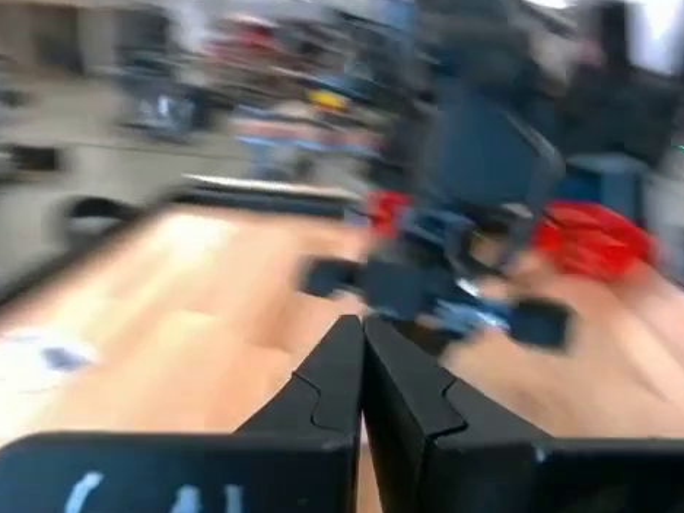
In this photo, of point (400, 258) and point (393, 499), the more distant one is point (400, 258).
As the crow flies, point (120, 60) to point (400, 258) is 4623 mm.
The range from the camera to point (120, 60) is 4074 mm.
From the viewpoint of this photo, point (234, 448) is 34 mm away.
